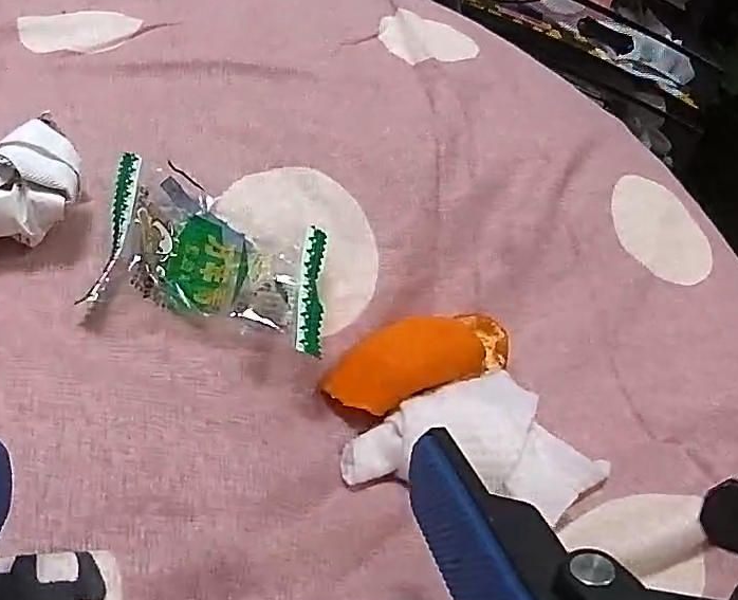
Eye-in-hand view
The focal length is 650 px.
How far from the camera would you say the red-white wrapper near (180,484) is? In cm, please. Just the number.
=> Not in this picture.
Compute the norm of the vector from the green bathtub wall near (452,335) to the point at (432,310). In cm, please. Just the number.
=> No green bathtub wall visible.
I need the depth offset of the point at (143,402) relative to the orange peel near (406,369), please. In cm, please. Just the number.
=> -5.2
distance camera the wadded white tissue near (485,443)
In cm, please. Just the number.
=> 21.4
